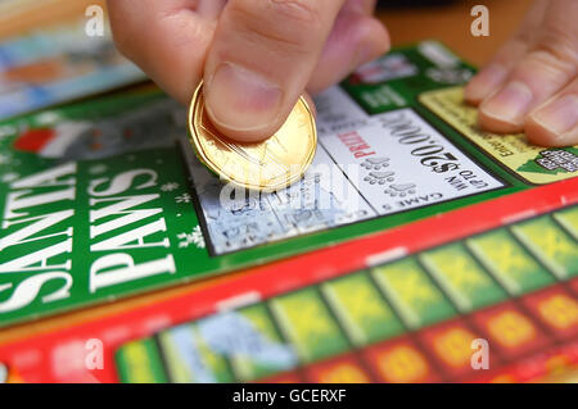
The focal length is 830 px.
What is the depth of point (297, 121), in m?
0.18
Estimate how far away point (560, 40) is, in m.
0.20
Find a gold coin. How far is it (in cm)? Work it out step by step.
Position in the image: (256, 155)
Opposite edges: (190, 140), (314, 155)
Apparent size = √((314 − 190)² + (155 − 140)²) = 125 px
True size ≈ 2.6 cm
Depth = focal length × true size / apparent size = 830 × 2.6 / 125 = 17.3 cm
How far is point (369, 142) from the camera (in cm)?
19.0
